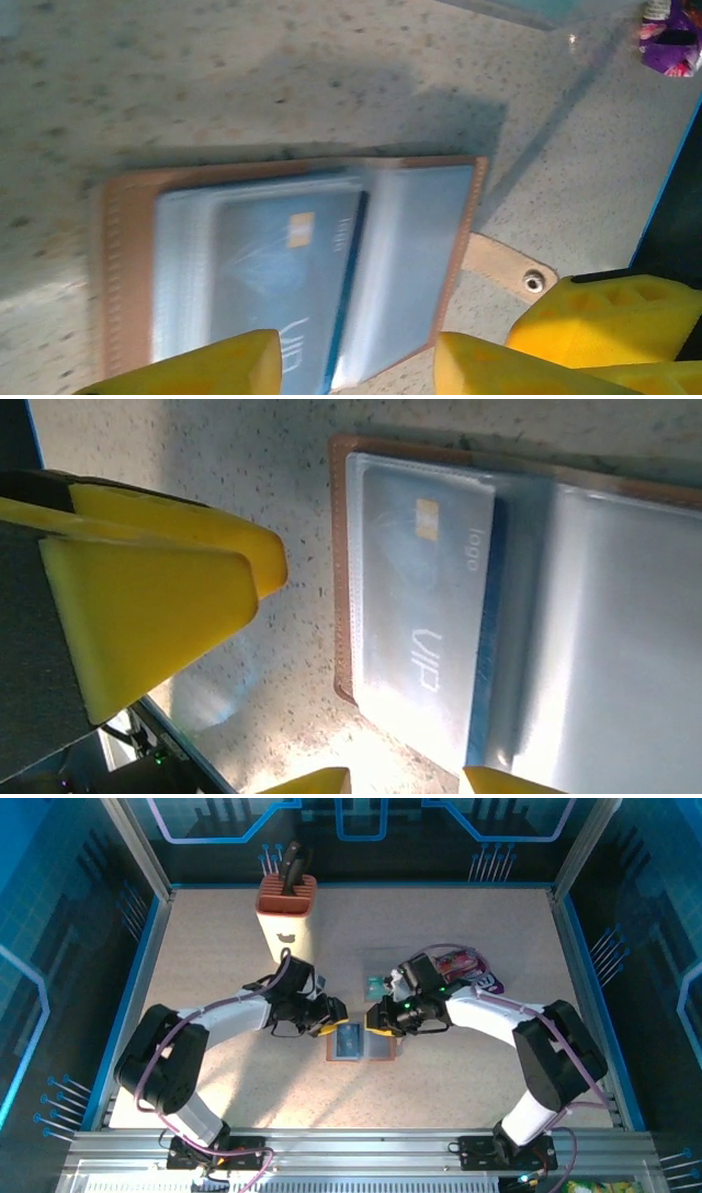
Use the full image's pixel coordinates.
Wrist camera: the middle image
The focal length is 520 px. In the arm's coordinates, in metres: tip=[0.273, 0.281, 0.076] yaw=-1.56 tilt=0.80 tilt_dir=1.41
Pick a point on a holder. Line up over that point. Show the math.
Holder: at (636, 649)
Going straight down, the gripper lands at: (561, 685)
Error right in the image ≈ 0.016 m
Error up in the image ≈ 0.016 m
Image right, in the arm's axes = (cos(yaw), sin(yaw)) = (cos(-1.56), sin(-1.56)) = (0.011, -1.000)
Image up, in the arm's axes = (-sin(yaw), cos(yaw)) = (1.000, 0.011)
Move = error right × image right + error up × image up = 0.016 × (0.011, -1.000) + 0.016 × (1.000, 0.011) = (0.016, -0.016) m
Goal = tip + move = (0.273, 0.281) + (0.016, -0.016) = (0.289, 0.265) m
Distance to move = √(0.016² + (-0.016)²) = 0.023 m
Lined up to begin with (within 0.02 m)? 0.023 ≥ 0.02, so no
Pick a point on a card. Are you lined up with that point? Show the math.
Card: at (429, 621)
Going straight down, the gripper lands at: (561, 685)
Error right in the image ≈ -0.042 m
Error up in the image ≈ 0.006 m
Image right, in the arm's axes = (cos(yaw), sin(yaw)) = (cos(-1.56), sin(-1.56)) = (0.011, -1.000)
Image up, in the arm's axes = (-sin(yaw), cos(yaw)) = (1.000, 0.011)
Move = error right × image right + error up × image up = -0.042 × (0.011, -1.000) + 0.006 × (1.000, 0.011) = (0.006, 0.042) m
Goal = tip + move = (0.273, 0.281) + (0.006, 0.042) = (0.279, 0.323) m
Distance to move = √(0.006² + 0.042²) = 0.042 m
Lined up (within 0.02 m)? 0.042 ≥ 0.02, so no
